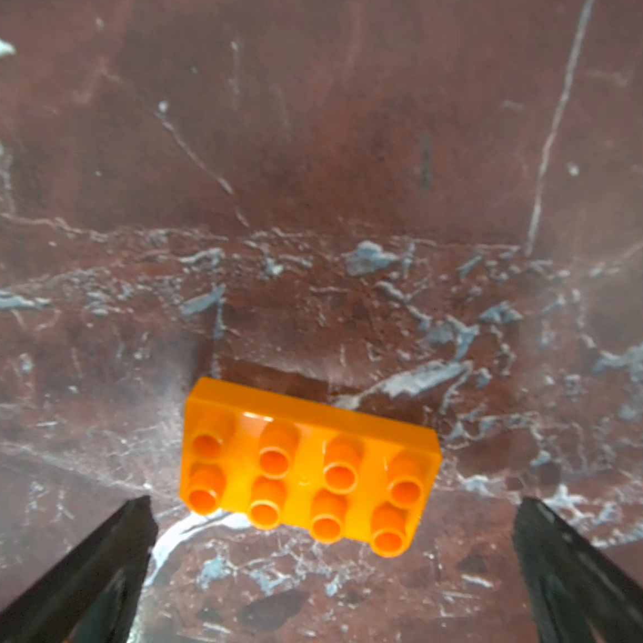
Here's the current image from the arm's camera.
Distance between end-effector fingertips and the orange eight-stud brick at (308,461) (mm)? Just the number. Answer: 16
